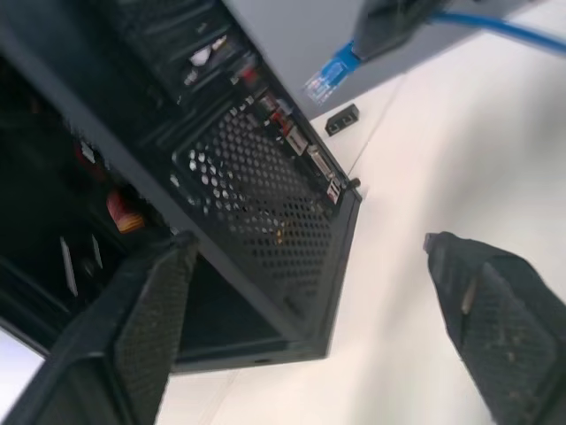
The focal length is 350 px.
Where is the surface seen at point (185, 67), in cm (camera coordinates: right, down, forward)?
(-6.4, -9.6, 22.7)

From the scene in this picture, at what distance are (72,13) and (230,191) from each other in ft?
0.402

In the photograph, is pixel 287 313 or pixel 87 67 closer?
pixel 87 67

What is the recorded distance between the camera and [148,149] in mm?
182

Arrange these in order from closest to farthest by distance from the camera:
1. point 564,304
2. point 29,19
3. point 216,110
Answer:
1. point 564,304
2. point 29,19
3. point 216,110

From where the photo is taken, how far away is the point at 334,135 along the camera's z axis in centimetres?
56.9

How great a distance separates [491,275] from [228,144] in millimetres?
192

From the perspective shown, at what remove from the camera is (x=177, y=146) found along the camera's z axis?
0.651 ft

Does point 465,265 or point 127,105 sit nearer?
point 465,265

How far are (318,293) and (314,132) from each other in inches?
6.49

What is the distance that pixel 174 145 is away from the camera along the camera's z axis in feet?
0.646

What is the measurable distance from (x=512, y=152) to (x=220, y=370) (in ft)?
0.968

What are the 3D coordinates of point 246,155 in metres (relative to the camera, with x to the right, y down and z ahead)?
(-0.025, -0.041, 0.245)

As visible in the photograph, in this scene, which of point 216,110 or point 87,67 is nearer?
point 87,67

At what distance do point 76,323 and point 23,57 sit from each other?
145 mm

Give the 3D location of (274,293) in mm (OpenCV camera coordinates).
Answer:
(-5, 49, 217)

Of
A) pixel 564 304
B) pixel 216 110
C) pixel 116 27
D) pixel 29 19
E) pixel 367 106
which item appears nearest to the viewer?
pixel 564 304

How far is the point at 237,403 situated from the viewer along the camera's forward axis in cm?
25.6

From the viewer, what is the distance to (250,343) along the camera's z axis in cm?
27.7

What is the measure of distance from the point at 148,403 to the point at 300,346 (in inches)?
6.97

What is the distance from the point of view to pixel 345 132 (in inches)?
21.50

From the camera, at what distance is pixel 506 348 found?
2.63 inches

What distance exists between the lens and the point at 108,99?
0.173 metres
